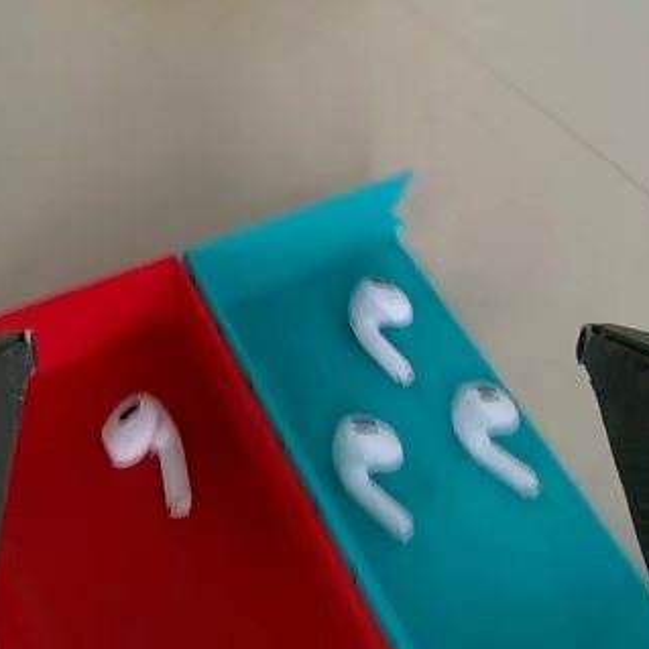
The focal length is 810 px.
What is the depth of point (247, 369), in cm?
20.8
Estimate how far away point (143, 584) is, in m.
0.201
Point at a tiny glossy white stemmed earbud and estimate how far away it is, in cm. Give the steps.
Location: (483, 411)
Edge pixels: (468, 383), (524, 496)
Size in the image = √((524 − 468)² + (496 − 383)²) = 126 px
True size ≈ 3.4 cm
Distance from the camera = focal length × true size ÷ size in the image = 810 × 3.4 ÷ 126 = 21.9 cm
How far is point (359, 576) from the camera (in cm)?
18.1
